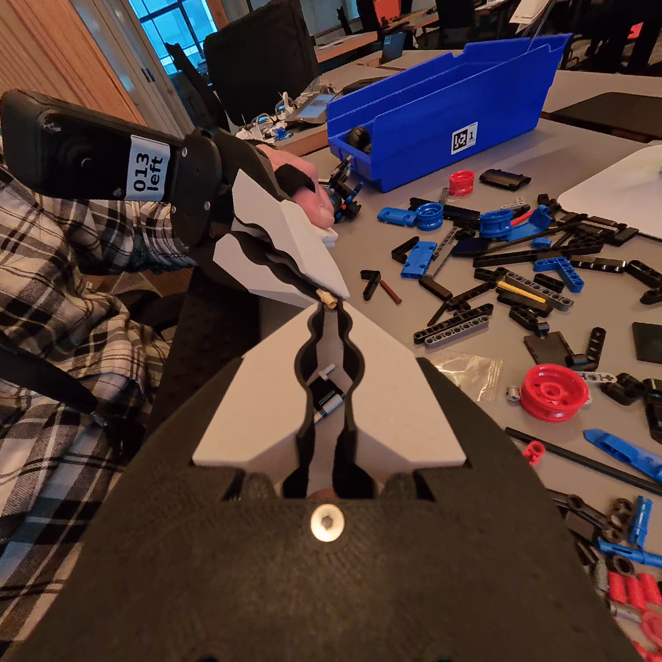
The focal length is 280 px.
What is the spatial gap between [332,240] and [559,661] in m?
0.192

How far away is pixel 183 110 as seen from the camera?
15.317 ft

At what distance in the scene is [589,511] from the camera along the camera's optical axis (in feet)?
0.447

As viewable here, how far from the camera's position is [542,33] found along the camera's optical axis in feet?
5.867

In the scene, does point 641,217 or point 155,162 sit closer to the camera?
point 155,162

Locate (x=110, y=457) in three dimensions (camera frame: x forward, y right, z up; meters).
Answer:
(0.210, -0.167, -0.096)

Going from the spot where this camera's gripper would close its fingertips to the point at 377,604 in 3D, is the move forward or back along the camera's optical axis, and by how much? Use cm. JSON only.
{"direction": "back", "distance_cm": 11.2}

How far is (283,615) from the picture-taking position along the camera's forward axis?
0.040 metres

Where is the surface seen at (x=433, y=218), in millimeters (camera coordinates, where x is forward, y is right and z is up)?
(329, 122, 133)

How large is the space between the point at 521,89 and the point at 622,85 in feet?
0.771

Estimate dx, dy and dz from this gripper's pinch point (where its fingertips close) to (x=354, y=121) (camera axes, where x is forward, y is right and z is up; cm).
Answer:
(37.1, 4.5, 38.0)

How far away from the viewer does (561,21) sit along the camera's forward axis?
1.662 metres

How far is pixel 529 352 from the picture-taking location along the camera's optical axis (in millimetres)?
205

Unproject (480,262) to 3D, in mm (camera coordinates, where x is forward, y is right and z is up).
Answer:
(271, 146, 67)

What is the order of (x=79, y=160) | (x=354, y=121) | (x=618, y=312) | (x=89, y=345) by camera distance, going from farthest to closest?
(x=354, y=121), (x=89, y=345), (x=618, y=312), (x=79, y=160)

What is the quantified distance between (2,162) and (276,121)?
70.2 centimetres

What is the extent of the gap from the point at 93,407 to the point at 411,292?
0.279m

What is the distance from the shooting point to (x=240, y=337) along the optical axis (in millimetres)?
277

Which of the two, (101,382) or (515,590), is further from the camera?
(101,382)

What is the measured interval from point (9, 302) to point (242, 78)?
1.150 meters

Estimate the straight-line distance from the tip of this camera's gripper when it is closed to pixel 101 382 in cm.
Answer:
19.3

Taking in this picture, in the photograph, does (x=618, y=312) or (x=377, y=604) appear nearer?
(x=377, y=604)

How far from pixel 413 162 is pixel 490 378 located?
0.357 meters

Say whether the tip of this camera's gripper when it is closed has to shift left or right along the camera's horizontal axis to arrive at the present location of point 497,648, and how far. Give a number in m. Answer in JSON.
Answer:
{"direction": "right", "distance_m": 0.022}

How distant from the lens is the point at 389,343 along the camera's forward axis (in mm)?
101

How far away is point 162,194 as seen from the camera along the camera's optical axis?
0.203 metres

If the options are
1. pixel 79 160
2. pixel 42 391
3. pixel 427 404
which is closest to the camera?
pixel 427 404
